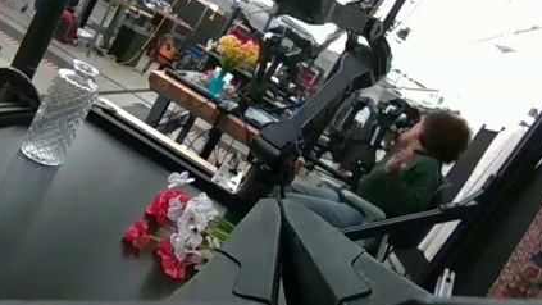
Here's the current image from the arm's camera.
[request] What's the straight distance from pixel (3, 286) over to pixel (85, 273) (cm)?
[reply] 7.6 centimetres.
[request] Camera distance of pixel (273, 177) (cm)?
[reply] 76.6 centimetres.
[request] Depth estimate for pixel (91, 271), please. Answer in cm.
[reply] 38.5 centimetres.
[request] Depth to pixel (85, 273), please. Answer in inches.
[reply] 14.8 inches.
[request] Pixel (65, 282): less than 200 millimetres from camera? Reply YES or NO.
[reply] NO.
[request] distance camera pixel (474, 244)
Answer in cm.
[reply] 77.7 centimetres.
